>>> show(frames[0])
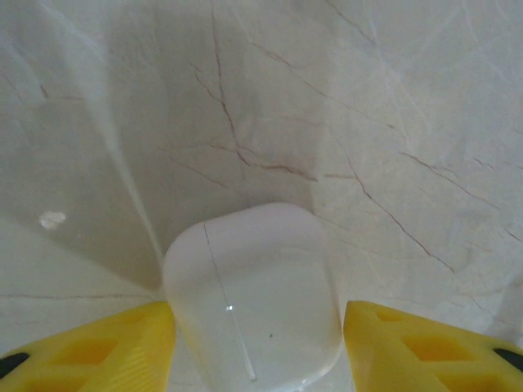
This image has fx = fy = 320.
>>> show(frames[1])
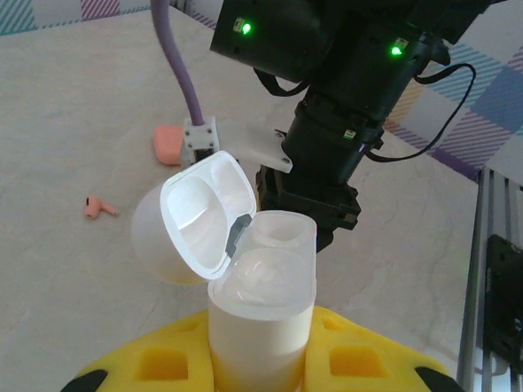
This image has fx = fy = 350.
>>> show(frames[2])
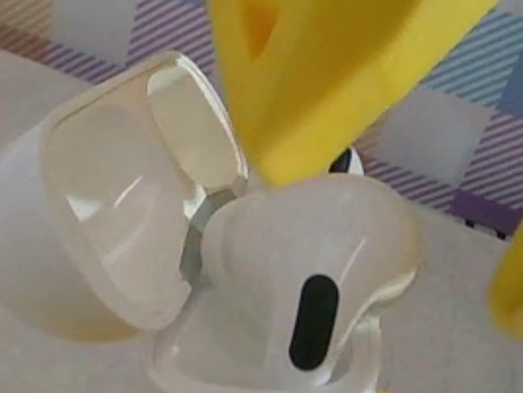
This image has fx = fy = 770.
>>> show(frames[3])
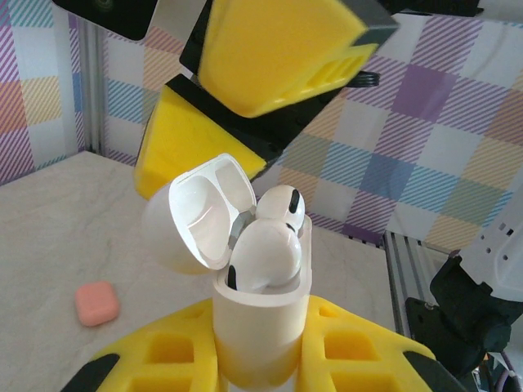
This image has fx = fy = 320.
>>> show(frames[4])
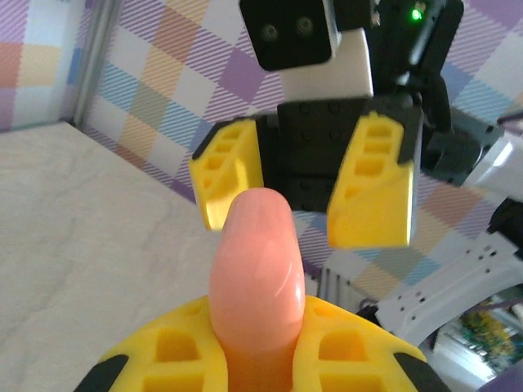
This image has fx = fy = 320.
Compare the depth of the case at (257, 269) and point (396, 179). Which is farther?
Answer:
Farther: point (396, 179)
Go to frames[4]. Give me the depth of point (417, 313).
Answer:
Roughly 16.8 inches.
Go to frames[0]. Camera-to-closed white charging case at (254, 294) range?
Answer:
Roughly 2.9 inches.
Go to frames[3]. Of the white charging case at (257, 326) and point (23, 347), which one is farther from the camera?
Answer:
Farther: point (23, 347)
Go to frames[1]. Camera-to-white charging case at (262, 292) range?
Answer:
The depth is 2.6 inches.
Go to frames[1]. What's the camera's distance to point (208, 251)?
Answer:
Looks like 2.7 inches.
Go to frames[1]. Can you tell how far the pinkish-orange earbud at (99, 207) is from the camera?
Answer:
13.1 inches, roughly.
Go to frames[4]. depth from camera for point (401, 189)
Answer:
Roughly 4.3 inches.
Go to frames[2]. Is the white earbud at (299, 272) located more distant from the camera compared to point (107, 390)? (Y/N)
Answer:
N.
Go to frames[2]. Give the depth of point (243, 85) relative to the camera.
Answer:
3.2 inches or so.
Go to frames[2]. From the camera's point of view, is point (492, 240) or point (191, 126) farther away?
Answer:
Looks like point (492, 240).
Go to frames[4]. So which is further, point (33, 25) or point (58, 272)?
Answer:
Point (33, 25) is deeper.
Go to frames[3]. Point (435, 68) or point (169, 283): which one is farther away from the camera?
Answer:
Point (435, 68), by depth.
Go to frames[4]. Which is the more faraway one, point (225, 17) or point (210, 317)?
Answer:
Probably point (225, 17).
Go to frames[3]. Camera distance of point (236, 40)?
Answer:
Somewhere near 2.8 inches.
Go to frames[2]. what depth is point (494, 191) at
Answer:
29.1 inches or so.
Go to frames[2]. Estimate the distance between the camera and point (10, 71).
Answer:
Around 27.1 inches.
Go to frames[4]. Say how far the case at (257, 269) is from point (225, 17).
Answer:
roughly 28.5 inches
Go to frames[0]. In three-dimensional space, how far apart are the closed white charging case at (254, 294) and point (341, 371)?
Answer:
Estimated: 3.1 inches.
